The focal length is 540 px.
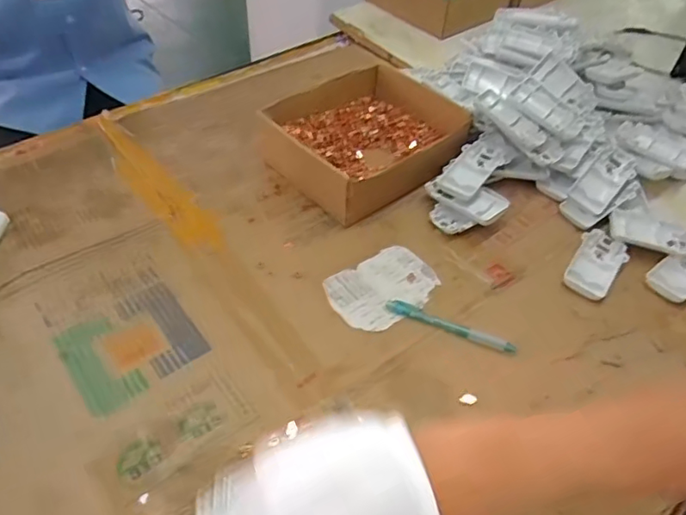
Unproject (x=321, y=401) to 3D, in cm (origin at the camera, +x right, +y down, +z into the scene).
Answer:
(-1.9, 12.6, 47.6)

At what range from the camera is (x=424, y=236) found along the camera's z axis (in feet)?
2.026

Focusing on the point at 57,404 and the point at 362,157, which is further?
the point at 362,157

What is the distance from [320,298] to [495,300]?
0.588 ft

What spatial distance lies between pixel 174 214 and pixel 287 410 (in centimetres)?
27.2

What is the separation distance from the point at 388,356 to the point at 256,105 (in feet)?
1.381

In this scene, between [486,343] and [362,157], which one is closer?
[486,343]

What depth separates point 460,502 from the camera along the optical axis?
1.407ft

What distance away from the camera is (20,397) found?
0.464 metres

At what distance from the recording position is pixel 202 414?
1.519ft

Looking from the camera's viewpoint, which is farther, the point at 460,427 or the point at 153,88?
the point at 153,88

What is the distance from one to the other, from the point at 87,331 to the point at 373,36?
2.173ft

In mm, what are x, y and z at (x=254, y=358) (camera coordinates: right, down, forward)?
(-82, 93, 501)

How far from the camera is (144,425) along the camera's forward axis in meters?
0.454

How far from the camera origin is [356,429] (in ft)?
0.953

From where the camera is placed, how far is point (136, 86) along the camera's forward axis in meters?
0.989

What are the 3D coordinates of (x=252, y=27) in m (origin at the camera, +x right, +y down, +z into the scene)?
(-0.237, -0.603, 1.421)

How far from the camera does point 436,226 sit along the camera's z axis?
2.041 feet

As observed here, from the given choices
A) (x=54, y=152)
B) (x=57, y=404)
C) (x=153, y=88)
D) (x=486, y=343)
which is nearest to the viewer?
(x=57, y=404)

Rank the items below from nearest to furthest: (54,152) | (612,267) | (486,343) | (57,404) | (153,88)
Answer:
(57,404), (486,343), (612,267), (54,152), (153,88)

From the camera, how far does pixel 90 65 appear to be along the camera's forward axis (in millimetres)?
910

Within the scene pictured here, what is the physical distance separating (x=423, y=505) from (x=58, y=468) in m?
0.316

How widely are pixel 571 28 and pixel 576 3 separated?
34.6 cm
